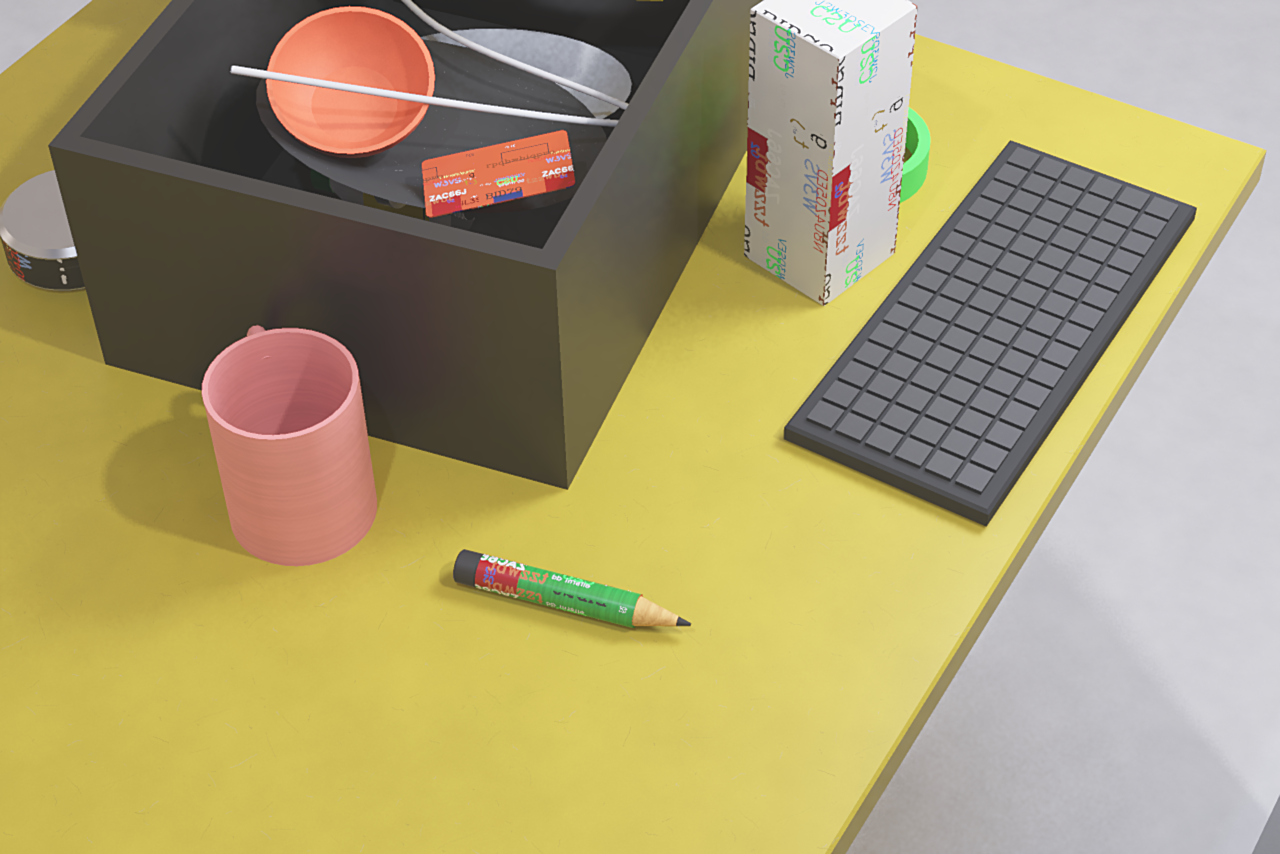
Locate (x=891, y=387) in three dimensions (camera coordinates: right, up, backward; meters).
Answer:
(0.146, 0.023, -1.325)

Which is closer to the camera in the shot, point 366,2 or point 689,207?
point 689,207

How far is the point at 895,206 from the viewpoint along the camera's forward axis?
4.583 ft

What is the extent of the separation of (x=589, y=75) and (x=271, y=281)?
0.35 metres

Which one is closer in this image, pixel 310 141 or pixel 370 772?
pixel 370 772

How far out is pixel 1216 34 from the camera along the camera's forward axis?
2.84 meters

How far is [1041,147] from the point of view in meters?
1.50

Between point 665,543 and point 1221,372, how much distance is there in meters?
1.32

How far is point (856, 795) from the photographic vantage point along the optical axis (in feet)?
3.78

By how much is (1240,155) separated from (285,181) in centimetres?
62.4

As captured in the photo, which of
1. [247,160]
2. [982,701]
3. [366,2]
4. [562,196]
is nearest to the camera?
[562,196]

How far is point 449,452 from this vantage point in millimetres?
1311

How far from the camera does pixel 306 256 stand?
1235 millimetres

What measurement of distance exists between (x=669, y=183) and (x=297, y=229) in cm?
23.6

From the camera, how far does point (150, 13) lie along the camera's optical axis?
1.61 metres

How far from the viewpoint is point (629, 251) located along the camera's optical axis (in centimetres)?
129.4

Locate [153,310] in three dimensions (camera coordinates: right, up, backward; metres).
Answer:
(-0.281, 0.067, -1.317)
